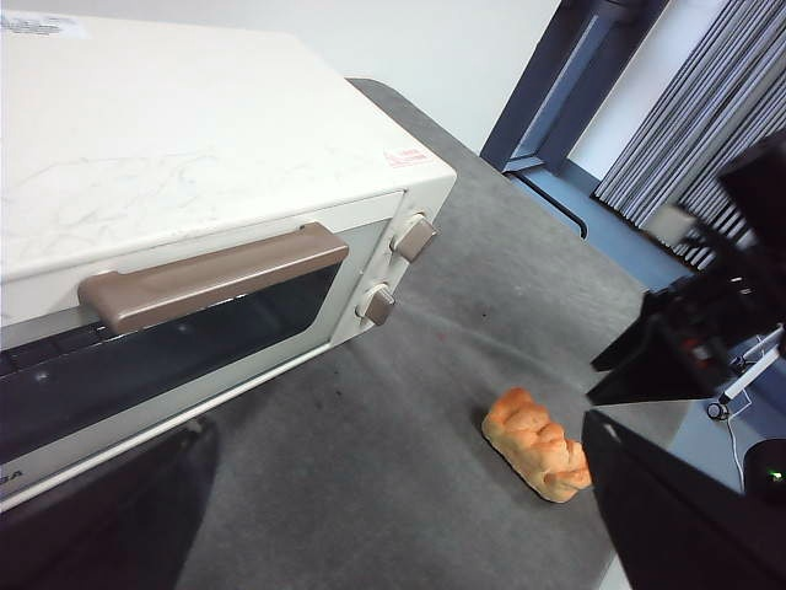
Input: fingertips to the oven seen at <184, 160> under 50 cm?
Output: Yes.
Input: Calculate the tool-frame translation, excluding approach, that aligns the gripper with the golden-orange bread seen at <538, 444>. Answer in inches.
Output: It's 4.5 in right and 8.4 in down.
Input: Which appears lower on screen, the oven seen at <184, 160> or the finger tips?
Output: In the image, the finger tips appear lower than the oven seen at <184, 160>.
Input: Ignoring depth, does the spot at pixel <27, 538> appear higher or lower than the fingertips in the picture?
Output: In the picture, the spot at pixel <27, 538> appears lower than the fingertips.
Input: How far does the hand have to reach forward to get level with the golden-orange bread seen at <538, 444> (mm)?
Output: About 295 mm along the axis.
